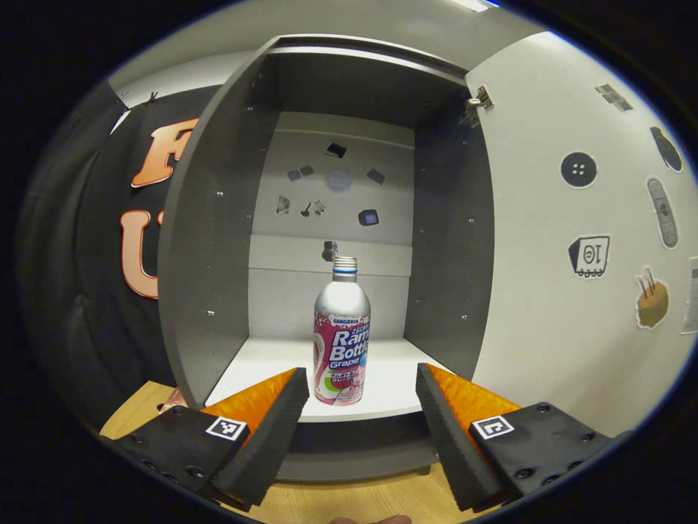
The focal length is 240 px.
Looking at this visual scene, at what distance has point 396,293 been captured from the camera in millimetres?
491

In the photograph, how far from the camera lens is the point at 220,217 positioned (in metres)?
0.28

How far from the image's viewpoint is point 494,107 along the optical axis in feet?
0.66

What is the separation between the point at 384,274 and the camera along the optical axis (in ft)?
1.59

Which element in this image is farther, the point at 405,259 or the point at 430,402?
the point at 405,259

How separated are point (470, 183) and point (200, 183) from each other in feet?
1.17

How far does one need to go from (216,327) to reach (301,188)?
347 mm

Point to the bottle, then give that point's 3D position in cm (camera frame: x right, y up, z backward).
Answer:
(342, 343), at (-0.7, -9.6, -22.8)

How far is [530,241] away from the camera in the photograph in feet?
0.60

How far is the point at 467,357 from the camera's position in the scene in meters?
0.27

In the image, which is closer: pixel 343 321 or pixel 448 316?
pixel 343 321

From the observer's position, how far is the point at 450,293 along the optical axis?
34.1 cm

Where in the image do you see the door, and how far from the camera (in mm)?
(551,306), 149 mm

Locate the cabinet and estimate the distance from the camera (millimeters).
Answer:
(209,241), 249 millimeters

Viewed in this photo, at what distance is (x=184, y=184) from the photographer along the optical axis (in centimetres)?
16.7

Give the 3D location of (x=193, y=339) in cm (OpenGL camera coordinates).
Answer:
(-17.1, -9.4, -19.9)

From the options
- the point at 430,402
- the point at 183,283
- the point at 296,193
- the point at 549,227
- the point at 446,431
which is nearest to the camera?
the point at 446,431

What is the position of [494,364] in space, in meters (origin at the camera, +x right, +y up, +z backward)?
(0.168, -0.136, -0.207)

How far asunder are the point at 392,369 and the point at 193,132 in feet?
1.46

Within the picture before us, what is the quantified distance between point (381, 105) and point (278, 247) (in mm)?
429
